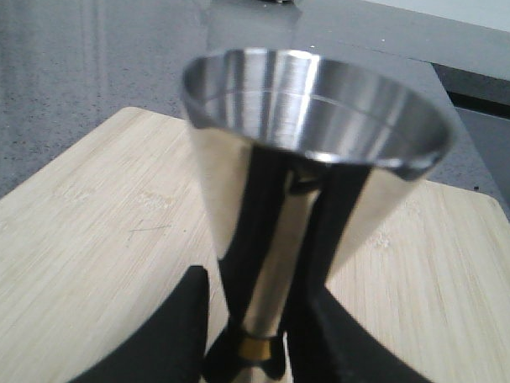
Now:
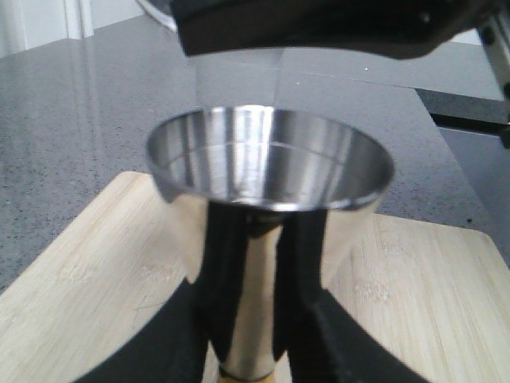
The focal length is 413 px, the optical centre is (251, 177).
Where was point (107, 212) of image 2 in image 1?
[107, 141]
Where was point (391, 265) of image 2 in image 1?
[394, 217]
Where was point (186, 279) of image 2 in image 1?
on the gripper
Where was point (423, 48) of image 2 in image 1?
moved
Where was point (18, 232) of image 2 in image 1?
[15, 154]
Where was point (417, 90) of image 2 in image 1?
[433, 65]
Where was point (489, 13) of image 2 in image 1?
moved
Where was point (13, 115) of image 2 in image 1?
[18, 47]
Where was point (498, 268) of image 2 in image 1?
[504, 229]
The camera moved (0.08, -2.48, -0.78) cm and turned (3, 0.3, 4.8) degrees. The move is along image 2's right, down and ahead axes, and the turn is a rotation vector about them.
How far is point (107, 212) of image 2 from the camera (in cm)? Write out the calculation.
Match in image 1: (107, 141)
Lens distortion: small
With the camera's turn undone = (107, 141) rotated by (-3, -0.3, -4.8) degrees = (103, 175)
Parallax in y = 175 - 212 = -37 px
Pixels from centre = 175 - 177 = -2 px
Depth = (focal length * move down - pixels from centre * move ahead) / parallax = (413 * (-2.48) - (-2) * (-0.78)) / (-37) = (-1024.24 - 1.56) / (-37) = -1025.8 / (-37) = 27.7 cm
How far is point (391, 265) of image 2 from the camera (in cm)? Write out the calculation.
Match in image 1: (394, 217)
Lens distortion: small
With the camera's turn undone = (394, 217) rotated by (-3, -0.3, -4.8) degrees = (396, 227)
Parallax in y = 227 - 265 = -38 px
Pixels from centre = 227 - 177 = 50 px
Depth = (focal length * move down - pixels from centre * move ahead) / parallax = (413 * (-2.48) - 50 * (-0.78)) / (-38) = (-1024.24 - (-39)) / (-38) = -985.24 / (-38) = 25.9 cm
